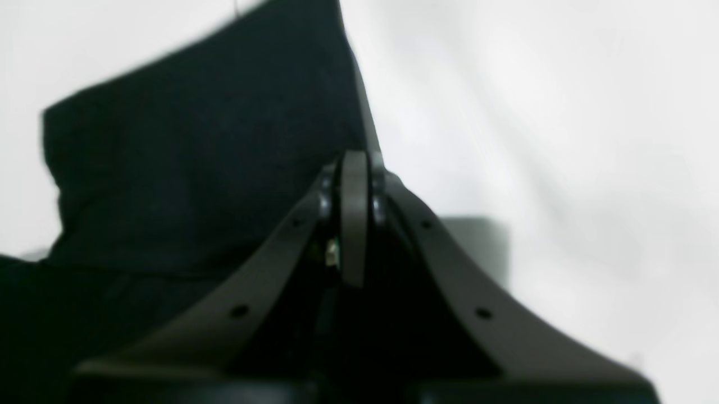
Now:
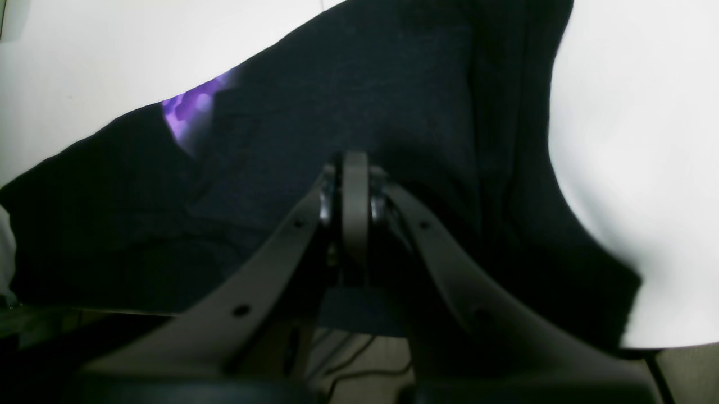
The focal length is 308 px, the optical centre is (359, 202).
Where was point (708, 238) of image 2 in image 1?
out of view
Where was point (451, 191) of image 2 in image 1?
out of view
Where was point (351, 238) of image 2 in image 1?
on the gripper
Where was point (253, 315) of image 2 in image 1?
on the gripper
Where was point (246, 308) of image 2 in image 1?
on the gripper
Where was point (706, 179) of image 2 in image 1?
out of view
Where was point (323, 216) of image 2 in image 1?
on the gripper
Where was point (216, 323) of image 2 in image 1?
on the gripper
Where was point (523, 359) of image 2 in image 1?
on the gripper
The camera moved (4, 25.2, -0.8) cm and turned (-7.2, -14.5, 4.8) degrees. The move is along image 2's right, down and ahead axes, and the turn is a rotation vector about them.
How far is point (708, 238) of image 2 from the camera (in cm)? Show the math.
Match in image 1: out of view, so can't triangulate
Depth ≈ 12.2 cm
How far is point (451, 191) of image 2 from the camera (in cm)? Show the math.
Match in image 1: out of view, so can't triangulate
Depth ≈ 15.1 cm
